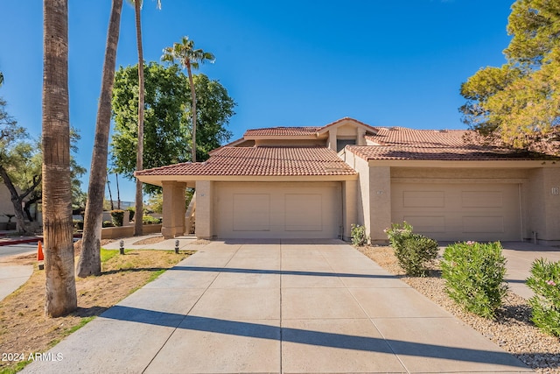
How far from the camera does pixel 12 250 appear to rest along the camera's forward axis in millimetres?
15039

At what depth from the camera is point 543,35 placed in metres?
9.88

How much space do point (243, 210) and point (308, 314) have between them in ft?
32.2

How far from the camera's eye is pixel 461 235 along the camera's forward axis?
13.1 meters

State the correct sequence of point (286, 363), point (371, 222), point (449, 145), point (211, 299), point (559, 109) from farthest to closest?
point (449, 145) > point (371, 222) > point (559, 109) > point (211, 299) > point (286, 363)

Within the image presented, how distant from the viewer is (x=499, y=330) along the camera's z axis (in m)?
4.29

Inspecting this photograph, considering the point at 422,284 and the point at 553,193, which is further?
the point at 553,193

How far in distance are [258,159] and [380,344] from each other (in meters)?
13.4

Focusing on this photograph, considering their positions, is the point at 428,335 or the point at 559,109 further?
the point at 559,109

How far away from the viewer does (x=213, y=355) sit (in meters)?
3.72

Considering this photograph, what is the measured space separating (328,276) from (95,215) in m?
6.64

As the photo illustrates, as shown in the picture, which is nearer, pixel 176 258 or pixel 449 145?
pixel 176 258

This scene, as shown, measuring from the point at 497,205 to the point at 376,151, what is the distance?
6023mm

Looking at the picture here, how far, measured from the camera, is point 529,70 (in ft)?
34.6

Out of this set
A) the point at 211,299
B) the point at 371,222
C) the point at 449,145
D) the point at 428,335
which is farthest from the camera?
the point at 449,145

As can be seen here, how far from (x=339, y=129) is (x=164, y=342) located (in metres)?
18.7

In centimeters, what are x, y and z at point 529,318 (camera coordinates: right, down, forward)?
(400, 210, 458)

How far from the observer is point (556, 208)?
11961mm

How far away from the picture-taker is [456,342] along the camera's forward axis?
3.97 metres

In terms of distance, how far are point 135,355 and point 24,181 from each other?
2985cm

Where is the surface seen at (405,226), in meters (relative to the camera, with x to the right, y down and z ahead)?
(3.53, 1.11, 8.04)

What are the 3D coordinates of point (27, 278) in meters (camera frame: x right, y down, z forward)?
(-7.43, 2.68, 8.41)

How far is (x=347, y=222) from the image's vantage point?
523 inches
